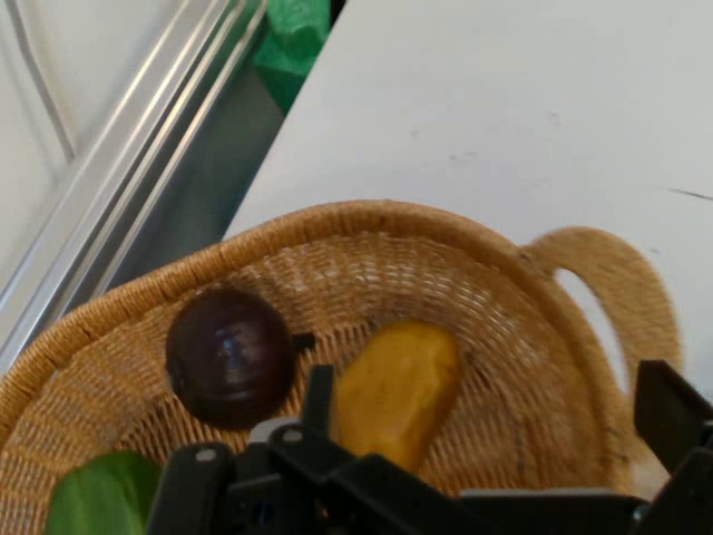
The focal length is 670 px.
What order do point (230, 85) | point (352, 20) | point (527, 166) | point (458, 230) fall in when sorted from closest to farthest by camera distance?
point (458, 230) < point (527, 166) < point (352, 20) < point (230, 85)

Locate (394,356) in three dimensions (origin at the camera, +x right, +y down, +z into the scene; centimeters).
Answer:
(2.0, 4.6, 34.9)

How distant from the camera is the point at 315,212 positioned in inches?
14.63

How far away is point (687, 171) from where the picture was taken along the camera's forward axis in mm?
424

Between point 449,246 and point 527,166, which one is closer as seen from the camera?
point 449,246

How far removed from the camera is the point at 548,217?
1.437ft

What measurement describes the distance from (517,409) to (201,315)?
0.179 meters

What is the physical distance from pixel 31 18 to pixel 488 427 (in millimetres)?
464

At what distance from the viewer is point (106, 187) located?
1.882 ft

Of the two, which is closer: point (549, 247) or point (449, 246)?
point (549, 247)

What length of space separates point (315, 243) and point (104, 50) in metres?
0.342

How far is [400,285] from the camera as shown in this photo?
408mm

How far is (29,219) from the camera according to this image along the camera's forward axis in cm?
58.1

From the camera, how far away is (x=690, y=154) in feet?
1.403

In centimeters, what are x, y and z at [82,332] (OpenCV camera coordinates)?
(-16.2, 3.9, 40.1)

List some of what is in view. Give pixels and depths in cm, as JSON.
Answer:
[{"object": "yellow-orange fruit", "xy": [396, 390], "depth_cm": 34.2}, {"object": "dark purple onion", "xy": [231, 357], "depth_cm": 35.2}]

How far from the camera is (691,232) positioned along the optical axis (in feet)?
1.343

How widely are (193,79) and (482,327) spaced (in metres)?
0.391
